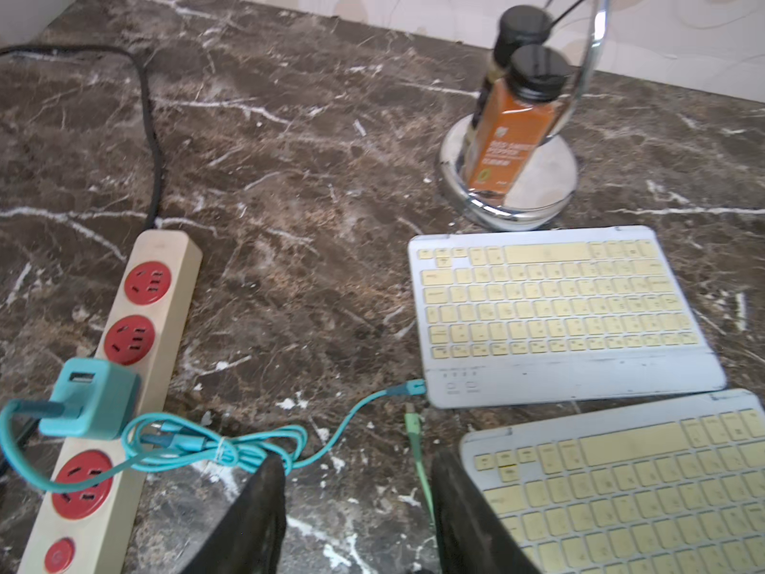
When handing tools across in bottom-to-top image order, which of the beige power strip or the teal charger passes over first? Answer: The beige power strip.
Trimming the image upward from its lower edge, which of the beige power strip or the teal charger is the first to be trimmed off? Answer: The beige power strip.
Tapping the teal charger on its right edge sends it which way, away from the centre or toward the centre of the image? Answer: Away from the centre.
